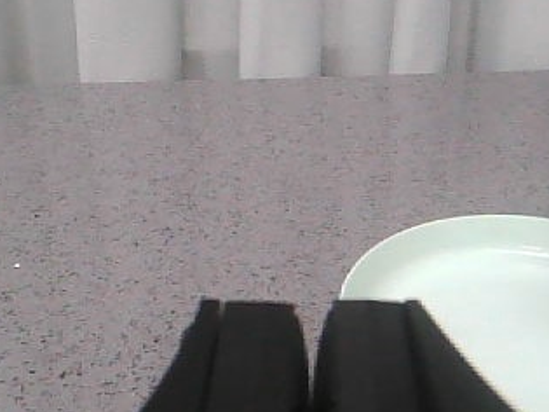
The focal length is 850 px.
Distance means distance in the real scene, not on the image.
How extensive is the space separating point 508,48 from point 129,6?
13.01 inches

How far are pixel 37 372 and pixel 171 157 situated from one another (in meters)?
0.226

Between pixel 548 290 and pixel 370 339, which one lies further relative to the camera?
pixel 548 290

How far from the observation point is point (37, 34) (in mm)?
722

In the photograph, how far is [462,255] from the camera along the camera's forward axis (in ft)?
1.500

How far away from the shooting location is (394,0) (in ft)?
2.347

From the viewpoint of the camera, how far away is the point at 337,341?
10.5 cm

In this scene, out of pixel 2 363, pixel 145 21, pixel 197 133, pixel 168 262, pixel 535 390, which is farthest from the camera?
pixel 145 21

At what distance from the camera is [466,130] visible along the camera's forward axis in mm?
623

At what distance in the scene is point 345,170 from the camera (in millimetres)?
564

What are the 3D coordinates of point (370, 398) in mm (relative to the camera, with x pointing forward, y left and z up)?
(94, -10, -21)

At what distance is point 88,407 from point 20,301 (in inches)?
3.69

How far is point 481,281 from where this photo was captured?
441mm

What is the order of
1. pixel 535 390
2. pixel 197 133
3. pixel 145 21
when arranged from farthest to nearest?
1. pixel 145 21
2. pixel 197 133
3. pixel 535 390

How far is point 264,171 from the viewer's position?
56.6 cm

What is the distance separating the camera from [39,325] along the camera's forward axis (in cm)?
42.0

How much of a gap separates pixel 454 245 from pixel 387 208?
0.067 m

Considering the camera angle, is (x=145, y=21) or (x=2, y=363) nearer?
(x=2, y=363)

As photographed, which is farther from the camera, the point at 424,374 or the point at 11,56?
the point at 11,56

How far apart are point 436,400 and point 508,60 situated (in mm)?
706

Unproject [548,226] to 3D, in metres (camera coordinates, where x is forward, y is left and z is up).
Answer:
(0.459, -0.148, -0.011)

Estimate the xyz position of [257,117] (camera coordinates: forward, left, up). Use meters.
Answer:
(0.648, 0.013, 0.067)

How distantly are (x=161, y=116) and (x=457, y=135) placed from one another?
0.733 ft
